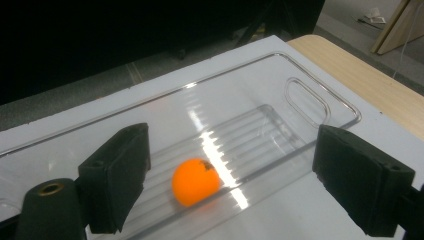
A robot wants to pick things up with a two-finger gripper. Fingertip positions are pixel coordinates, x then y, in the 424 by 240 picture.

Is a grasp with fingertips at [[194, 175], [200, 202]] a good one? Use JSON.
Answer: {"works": false, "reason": "too_narrow"}

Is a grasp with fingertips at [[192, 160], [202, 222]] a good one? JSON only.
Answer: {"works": true}

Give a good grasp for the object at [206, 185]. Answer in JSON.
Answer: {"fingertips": [[162, 198], [229, 181]]}

